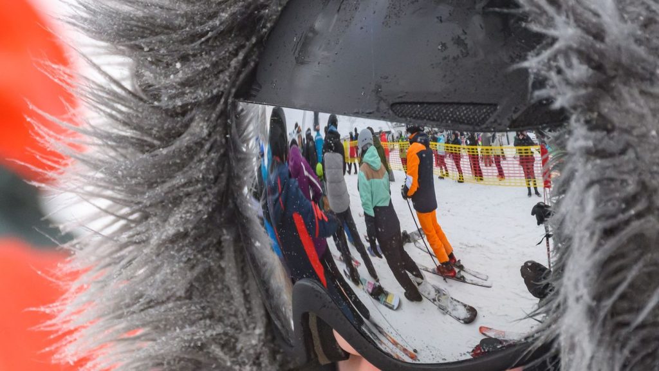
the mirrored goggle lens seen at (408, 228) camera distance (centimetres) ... 30.5
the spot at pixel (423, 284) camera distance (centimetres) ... 31.1
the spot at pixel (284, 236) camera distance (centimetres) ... 34.7
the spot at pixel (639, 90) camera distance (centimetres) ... 24.9
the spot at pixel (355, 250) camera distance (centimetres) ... 32.4
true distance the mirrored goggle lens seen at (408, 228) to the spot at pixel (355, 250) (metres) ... 0.029
